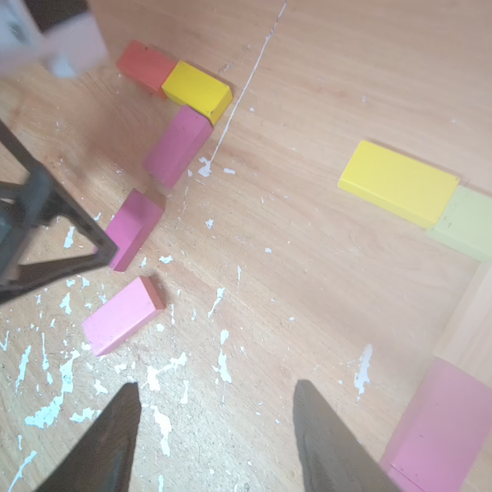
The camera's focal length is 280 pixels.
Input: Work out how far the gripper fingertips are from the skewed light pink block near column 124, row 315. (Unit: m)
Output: 0.140 m
